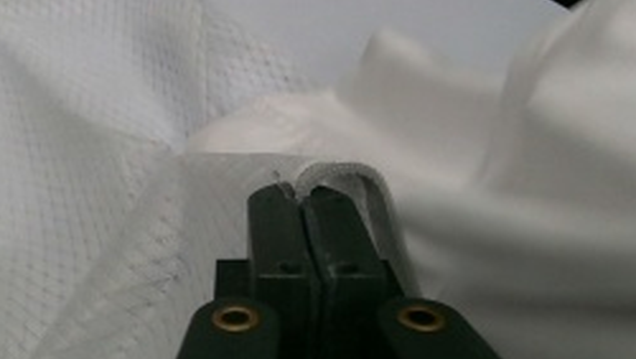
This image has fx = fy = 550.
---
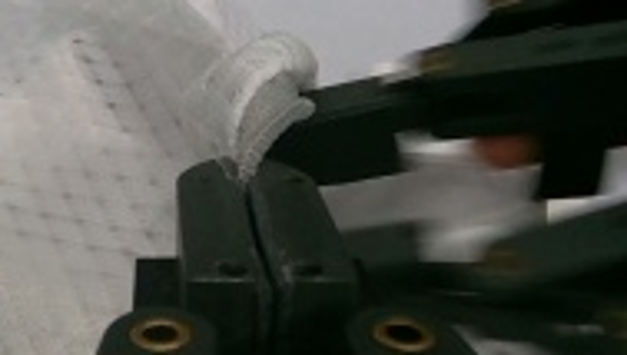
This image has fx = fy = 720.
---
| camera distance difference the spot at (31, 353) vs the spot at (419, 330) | 10 centimetres. |
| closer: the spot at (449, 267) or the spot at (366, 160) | The spot at (449, 267). |
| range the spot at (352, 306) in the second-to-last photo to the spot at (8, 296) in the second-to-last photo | 16 centimetres. |
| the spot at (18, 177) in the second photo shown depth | 19 centimetres. |
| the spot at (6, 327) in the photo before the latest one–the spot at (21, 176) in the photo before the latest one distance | 7 centimetres. |
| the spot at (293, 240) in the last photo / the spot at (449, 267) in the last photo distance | 3 centimetres. |
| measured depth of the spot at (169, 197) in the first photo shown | 22 centimetres. |
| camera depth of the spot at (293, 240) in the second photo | 9 centimetres. |
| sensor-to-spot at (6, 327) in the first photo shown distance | 18 centimetres. |
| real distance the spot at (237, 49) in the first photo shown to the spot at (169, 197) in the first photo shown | 9 centimetres. |
